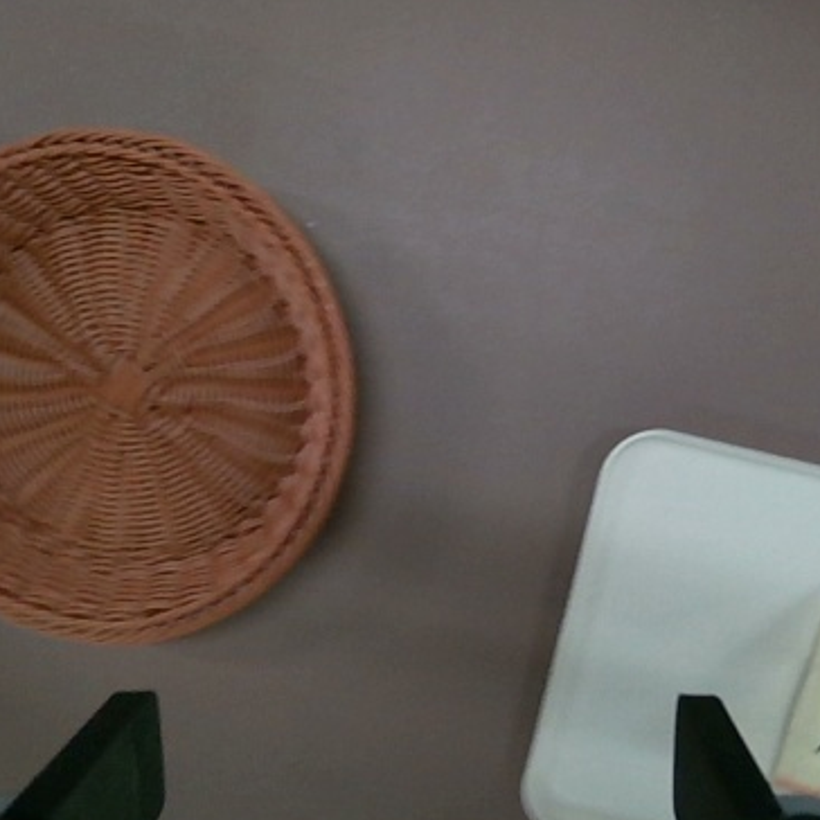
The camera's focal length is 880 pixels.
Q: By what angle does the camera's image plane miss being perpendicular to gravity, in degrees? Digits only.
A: 9
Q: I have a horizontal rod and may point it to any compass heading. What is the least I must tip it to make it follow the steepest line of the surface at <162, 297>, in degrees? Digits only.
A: 0
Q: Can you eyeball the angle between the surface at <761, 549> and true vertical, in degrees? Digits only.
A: 90
